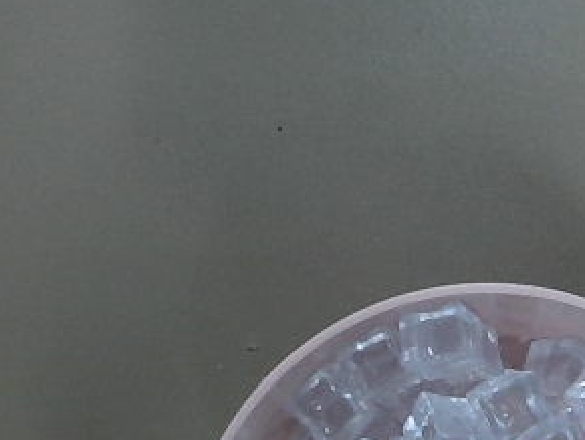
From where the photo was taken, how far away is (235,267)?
1.338ft

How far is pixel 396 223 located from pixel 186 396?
0.384 ft

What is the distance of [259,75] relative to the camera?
41.4 cm

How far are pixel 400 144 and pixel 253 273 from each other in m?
0.085

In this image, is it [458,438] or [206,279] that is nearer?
[458,438]

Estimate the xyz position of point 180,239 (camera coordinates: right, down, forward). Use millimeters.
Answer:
(-48, 8, 412)

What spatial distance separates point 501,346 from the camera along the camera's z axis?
33.6 centimetres

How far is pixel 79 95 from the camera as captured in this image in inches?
16.71

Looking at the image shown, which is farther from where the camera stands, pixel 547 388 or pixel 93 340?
pixel 93 340

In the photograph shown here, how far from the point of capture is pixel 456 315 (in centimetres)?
31.5

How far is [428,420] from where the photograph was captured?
0.336 meters

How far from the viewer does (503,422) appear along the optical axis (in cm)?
33.5

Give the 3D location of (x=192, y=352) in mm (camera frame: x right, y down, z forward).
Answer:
(-43, 57, 407)

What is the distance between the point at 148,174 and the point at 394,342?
0.150 m

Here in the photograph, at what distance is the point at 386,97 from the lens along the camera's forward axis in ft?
1.330

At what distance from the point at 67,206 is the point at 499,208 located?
18.9cm

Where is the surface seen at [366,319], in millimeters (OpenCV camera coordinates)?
(24, 33, 304)

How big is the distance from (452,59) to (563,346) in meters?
0.139

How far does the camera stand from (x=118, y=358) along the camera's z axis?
41.1 centimetres

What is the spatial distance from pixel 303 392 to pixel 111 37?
191mm
